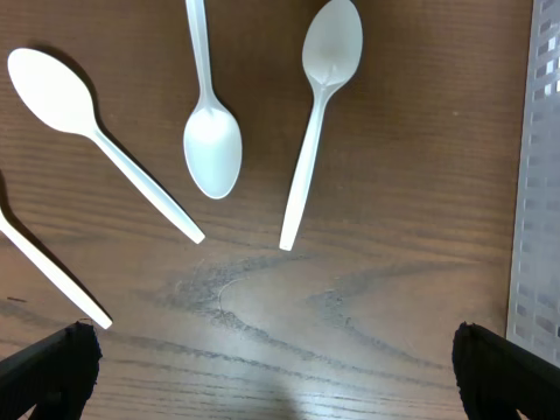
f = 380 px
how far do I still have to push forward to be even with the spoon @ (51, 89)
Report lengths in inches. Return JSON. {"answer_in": 7.3}
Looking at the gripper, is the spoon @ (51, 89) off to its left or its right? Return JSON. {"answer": "left"}
